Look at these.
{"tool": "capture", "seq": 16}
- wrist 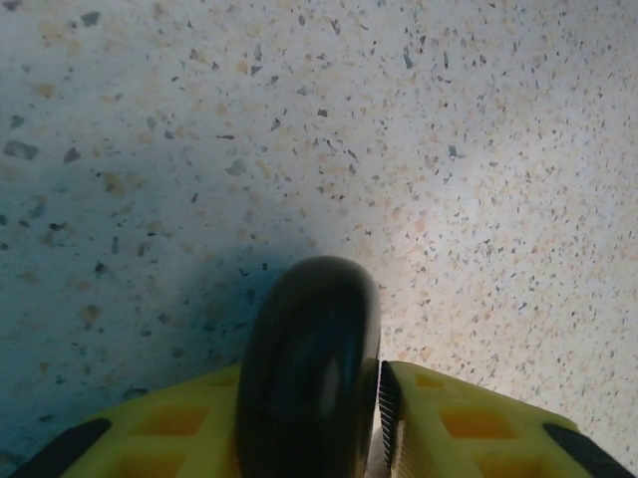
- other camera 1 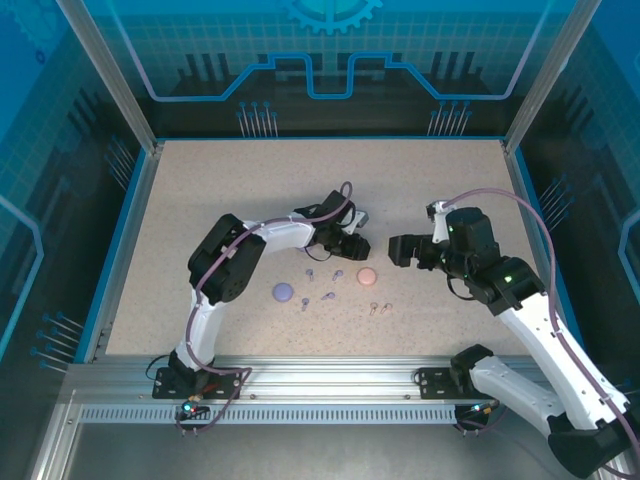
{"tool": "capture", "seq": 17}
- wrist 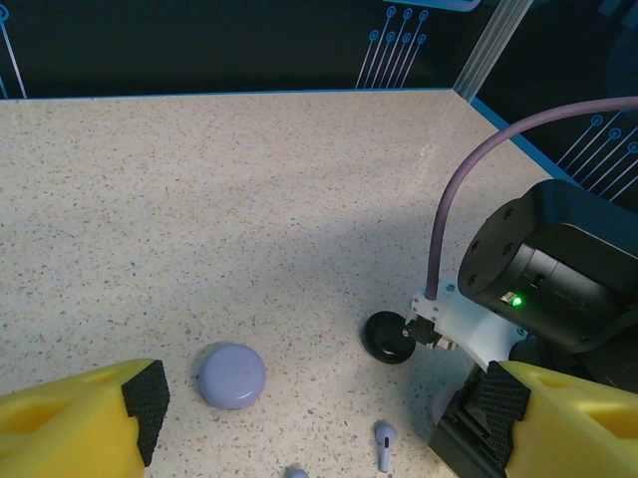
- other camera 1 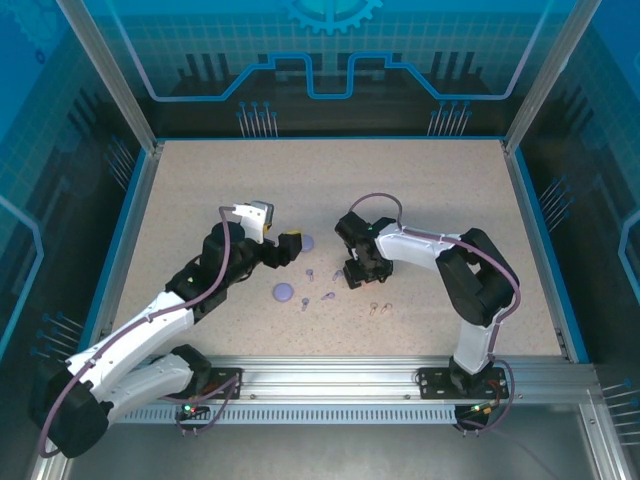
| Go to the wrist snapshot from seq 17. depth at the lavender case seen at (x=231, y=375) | 28.7 cm |
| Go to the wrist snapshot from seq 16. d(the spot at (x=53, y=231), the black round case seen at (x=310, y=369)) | 5.5 cm |
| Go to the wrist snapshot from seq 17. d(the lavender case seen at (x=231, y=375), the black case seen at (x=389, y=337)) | 14.1 cm |
